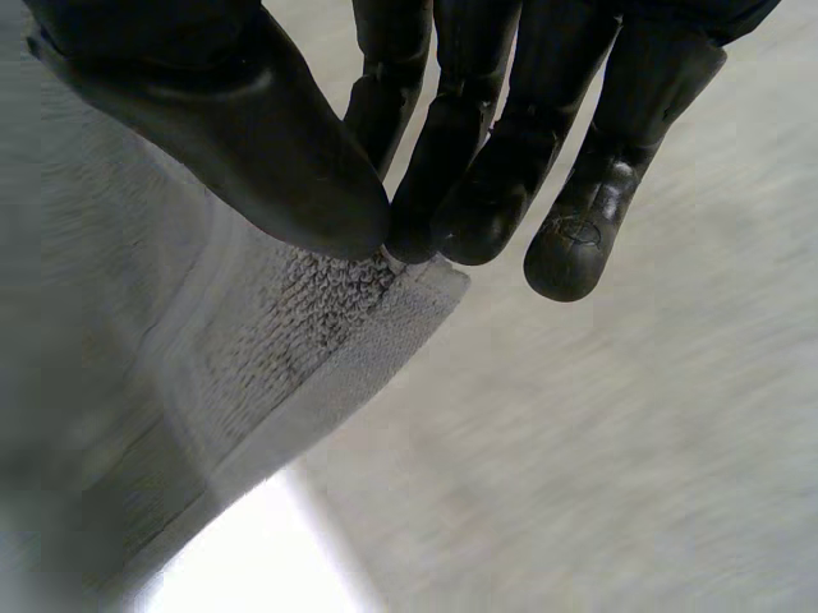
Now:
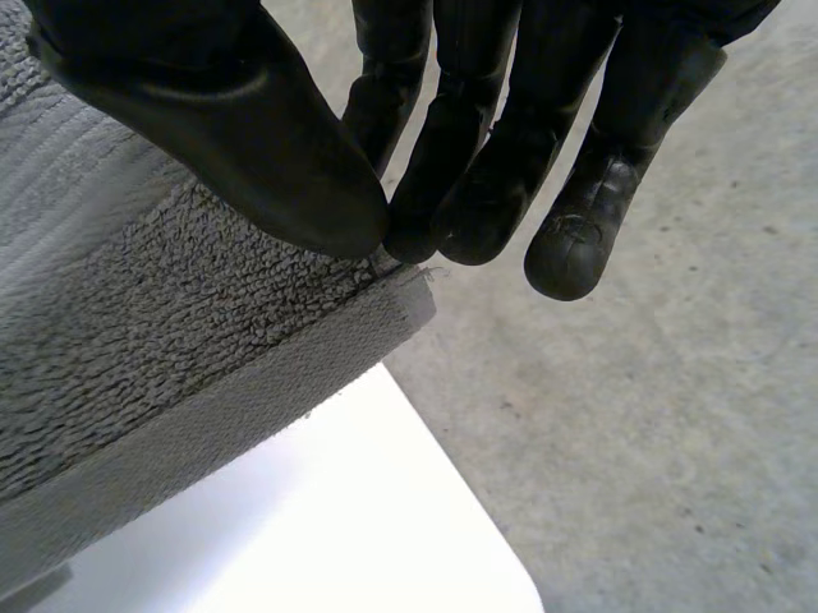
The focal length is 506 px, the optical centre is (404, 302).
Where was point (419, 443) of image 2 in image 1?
[331, 583]
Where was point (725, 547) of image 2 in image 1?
out of view
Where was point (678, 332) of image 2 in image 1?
[607, 455]
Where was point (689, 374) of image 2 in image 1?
[619, 500]
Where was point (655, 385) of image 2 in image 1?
[586, 510]
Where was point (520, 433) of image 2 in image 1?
[445, 567]
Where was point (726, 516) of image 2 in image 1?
out of view
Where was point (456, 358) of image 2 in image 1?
[377, 478]
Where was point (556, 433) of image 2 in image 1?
[484, 566]
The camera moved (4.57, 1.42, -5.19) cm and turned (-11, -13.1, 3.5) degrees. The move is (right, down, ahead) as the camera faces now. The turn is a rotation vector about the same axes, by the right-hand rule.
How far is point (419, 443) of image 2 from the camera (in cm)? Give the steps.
Match in image 1: (331, 583)
Lens distortion: small
With the camera's turn undone = (331, 583) rotated by (11, 13.1, -3.5) degrees = (462, 466)
Shift in x = 462 - 419 = 43 px
Pixels from centre = 462 - 404 = 58 px
Depth = (focal length * move right - pixels from centre * move ahead) / shift = (506 * 4.57 - 58 * (-5.19)) / 43 = (2312.42 - (-301.02)) / 43 = 2613.44 / 43 = 60.8 cm
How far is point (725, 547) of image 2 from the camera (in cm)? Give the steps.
Match in image 1: out of view, so can't triangulate
Depth by eye ~ 56.1 cm
